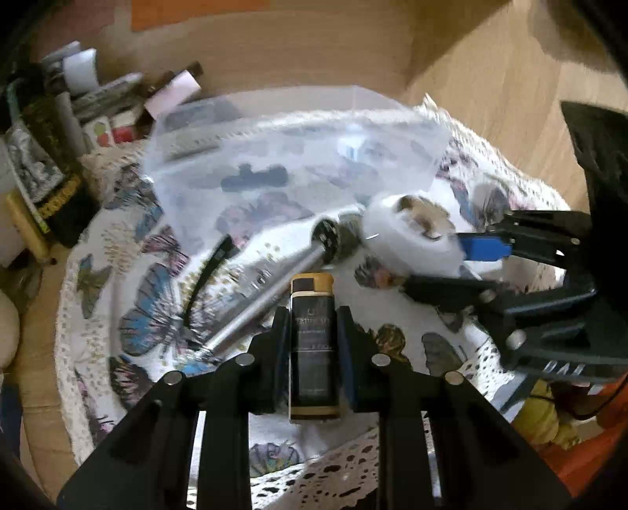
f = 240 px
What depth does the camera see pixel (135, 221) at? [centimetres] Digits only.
17.6
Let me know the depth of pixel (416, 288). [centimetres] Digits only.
12.1
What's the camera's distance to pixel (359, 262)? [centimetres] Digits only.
17.0
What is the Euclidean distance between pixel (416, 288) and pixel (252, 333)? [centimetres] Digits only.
9.5
